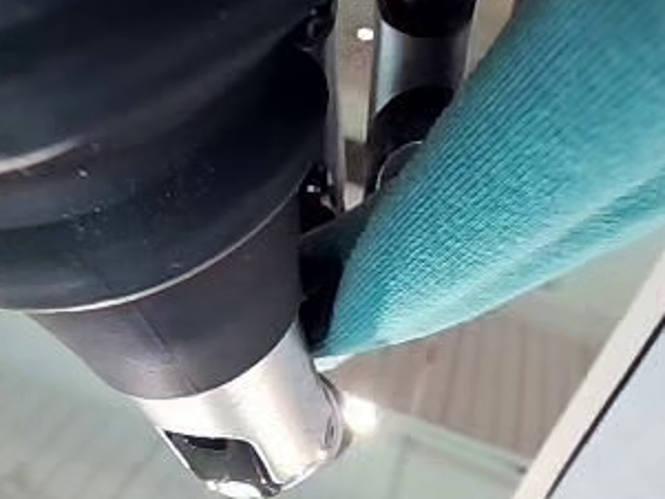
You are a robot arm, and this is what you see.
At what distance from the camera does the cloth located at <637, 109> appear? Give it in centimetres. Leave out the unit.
5.3
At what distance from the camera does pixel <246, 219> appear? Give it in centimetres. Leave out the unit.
6.4
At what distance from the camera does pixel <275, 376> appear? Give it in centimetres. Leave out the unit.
8.0
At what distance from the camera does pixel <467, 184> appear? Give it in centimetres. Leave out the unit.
6.4
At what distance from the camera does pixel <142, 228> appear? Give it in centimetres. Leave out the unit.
5.9
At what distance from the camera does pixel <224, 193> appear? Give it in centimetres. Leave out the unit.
6.1
